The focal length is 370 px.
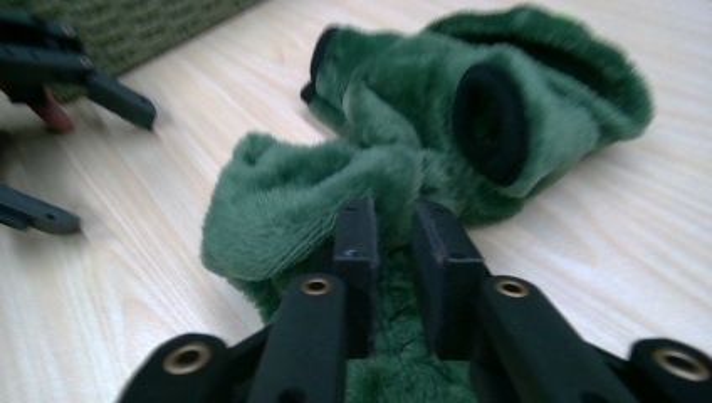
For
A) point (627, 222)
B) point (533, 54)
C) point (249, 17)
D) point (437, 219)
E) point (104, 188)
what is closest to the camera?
point (437, 219)

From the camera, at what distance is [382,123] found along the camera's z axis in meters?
0.175

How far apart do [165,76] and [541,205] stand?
0.283m

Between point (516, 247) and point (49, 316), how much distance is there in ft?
0.754

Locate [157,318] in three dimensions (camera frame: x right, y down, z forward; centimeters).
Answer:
(-9.4, 5.5, 17.1)

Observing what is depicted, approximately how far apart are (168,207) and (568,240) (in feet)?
0.695

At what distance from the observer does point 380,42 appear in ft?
0.657

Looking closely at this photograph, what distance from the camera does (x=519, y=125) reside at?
0.131 m

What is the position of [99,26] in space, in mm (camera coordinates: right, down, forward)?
(-185, -127, 261)

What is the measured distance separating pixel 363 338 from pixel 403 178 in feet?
0.146

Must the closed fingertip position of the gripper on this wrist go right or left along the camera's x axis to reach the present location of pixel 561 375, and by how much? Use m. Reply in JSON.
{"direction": "right", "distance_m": 0.018}

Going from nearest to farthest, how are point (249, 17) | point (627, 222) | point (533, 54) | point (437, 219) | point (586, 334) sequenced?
point (437, 219) → point (586, 334) → point (627, 222) → point (533, 54) → point (249, 17)

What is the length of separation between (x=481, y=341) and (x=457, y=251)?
0.017 metres

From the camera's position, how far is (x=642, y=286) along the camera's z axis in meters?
0.155

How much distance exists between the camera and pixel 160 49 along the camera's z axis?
297mm

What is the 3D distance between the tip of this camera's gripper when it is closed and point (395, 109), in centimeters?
8.9

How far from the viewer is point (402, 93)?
0.595 ft

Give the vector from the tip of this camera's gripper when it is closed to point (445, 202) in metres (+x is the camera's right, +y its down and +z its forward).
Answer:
(0.031, -0.006, 0.050)

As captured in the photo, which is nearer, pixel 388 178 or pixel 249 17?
pixel 388 178

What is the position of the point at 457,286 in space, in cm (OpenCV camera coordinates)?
(2.0, 1.7, 7.1)

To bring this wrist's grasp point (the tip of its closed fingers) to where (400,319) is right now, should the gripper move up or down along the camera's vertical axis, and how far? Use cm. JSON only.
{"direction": "down", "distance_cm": 3.3}

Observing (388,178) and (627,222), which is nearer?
(388,178)

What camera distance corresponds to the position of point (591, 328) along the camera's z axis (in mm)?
148

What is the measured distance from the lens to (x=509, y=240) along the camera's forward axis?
0.571 ft

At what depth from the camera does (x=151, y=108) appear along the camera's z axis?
234 millimetres

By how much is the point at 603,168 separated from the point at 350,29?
0.158 m

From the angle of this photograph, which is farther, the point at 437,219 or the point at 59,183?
the point at 59,183
